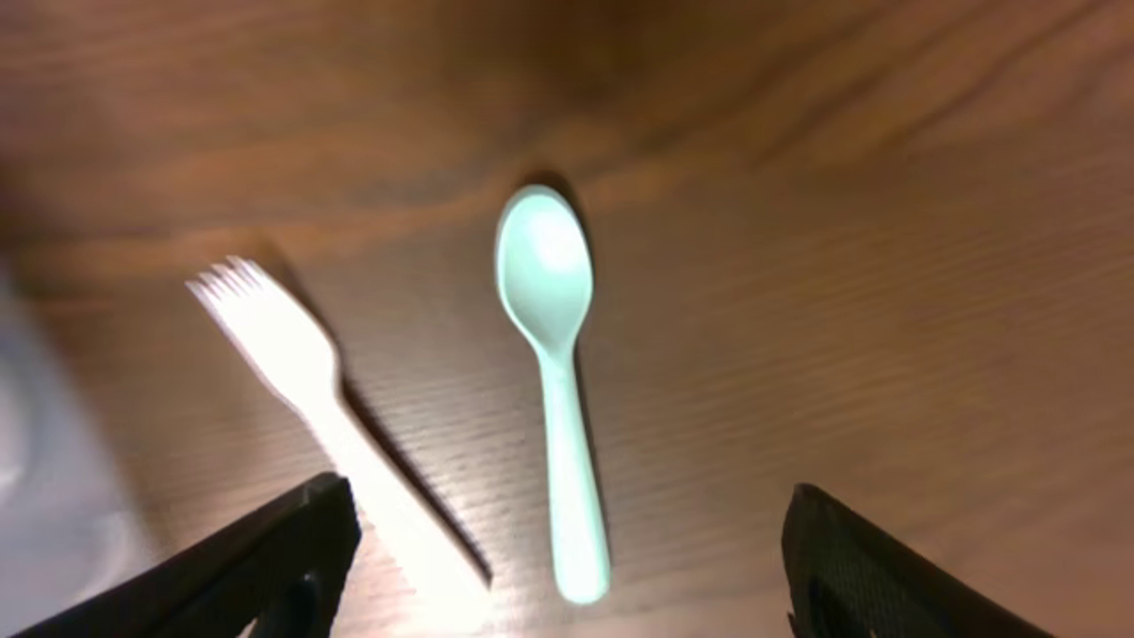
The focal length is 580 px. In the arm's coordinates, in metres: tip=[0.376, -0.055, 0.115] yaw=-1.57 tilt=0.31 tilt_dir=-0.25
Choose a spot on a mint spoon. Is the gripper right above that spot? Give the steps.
Mint spoon: pixel (553, 355)
Where the gripper would land: (537, 372)
Offset right in the image ≈ 0.005 m
Offset up in the image ≈ 0.007 m
Image right, in the arm's axes = (cos(yaw), sin(yaw)) = (cos(-1.57), sin(-1.57)) = (0.001, -1.000)
Image up, in the arm's axes = (-sin(yaw), cos(yaw)) = (1.000, 0.001)
Move = offset right · image right + offset up · image up = 0.005 · (0.001, -1.000) + 0.007 · (1.000, 0.001) = (0.007, -0.005) m
New position = tip + move = (0.376, -0.055) + (0.007, -0.005) = (0.383, -0.060) m
Length of the move = √(0.007² + (-0.005)²) = 0.009 m
Lined up (within 0.02 m)? 0.009 < 0.02, so yes
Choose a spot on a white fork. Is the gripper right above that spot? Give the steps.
White fork: pixel (303, 383)
Where the gripper would land: (537, 372)
Offset right in the image ≈ -0.084 m
Offset up in the image ≈ -0.003 m
Image right, in the arm's axes = (cos(yaw), sin(yaw)) = (cos(-1.57), sin(-1.57)) = (0.001, -1.000)
Image up, in the arm's axes = (-sin(yaw), cos(yaw)) = (1.000, 0.001)
Move = offset right · image right + offset up · image up = -0.084 · (0.001, -1.000) + (-0.003) · (1.000, 0.001) = (-0.003, 0.084) m
New position = tip + move = (0.376, -0.055) + (-0.003, 0.084) = (0.373, 0.029) m
Length of the move = √((-0.003)² + 0.084²) = 0.084 m
Lined up (within 0.02 m)? 0.084 ≥ 0.02, so no
